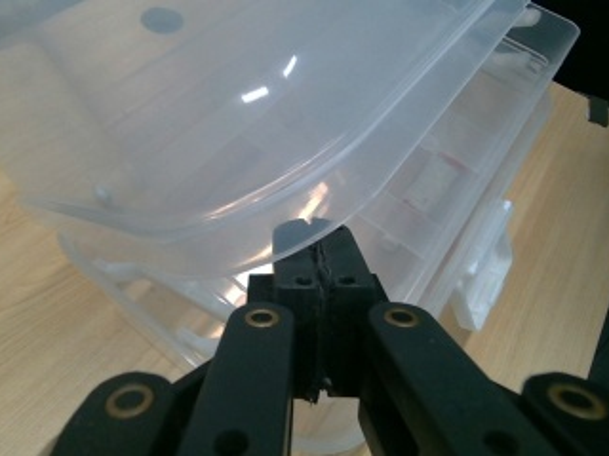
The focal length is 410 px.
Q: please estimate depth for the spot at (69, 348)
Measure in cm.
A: 26.0 cm.
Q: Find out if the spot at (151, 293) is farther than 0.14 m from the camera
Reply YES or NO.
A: YES.
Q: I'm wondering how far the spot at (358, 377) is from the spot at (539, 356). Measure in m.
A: 0.299 m.
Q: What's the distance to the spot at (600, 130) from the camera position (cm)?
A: 47.4 cm.
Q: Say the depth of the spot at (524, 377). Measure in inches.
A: 12.3 in.
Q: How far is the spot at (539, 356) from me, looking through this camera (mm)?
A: 324 mm.
